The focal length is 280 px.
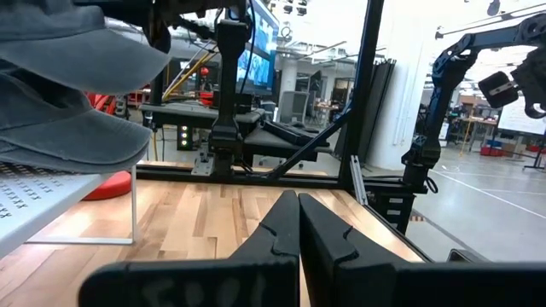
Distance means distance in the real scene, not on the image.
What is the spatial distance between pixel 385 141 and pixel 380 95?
0.745m

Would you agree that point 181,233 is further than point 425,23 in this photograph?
No

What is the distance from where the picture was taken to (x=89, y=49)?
28.0 centimetres

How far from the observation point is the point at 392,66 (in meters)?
4.196

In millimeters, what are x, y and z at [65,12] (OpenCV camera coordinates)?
(-220, -150, 286)

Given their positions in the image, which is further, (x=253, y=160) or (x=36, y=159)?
(x=253, y=160)

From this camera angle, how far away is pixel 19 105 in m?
0.276

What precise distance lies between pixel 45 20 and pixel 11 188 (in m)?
0.165

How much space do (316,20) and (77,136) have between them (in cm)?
506.3

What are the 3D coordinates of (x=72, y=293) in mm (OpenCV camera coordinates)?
(-243, 165, 327)

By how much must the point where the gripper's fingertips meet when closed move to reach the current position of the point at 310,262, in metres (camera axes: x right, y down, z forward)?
(0.000, 0.012, -0.028)

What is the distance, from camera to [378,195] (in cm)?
88.9

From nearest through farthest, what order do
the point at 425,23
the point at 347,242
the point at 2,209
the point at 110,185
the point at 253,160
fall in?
1. the point at 347,242
2. the point at 2,209
3. the point at 110,185
4. the point at 253,160
5. the point at 425,23

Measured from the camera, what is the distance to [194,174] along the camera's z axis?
0.763m

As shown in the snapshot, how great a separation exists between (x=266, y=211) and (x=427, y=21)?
14.406 ft

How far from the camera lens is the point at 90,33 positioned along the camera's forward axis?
0.287m

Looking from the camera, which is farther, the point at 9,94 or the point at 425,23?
the point at 425,23

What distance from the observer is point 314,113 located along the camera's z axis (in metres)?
4.632

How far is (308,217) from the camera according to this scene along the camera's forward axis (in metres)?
0.083

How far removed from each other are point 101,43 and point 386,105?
451.5 cm

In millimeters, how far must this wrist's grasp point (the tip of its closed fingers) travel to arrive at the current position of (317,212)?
25

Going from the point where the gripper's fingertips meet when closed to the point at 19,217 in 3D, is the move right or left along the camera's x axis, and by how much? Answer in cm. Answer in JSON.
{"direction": "left", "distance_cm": 19.4}

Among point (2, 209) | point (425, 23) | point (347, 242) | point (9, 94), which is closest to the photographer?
point (347, 242)

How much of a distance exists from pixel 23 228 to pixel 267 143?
35.44 inches

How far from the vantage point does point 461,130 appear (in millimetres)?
4819

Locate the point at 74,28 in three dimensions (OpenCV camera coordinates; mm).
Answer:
(-207, -131, 281)

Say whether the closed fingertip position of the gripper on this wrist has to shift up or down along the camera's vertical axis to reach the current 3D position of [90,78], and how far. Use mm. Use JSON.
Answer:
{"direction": "up", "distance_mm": 98}
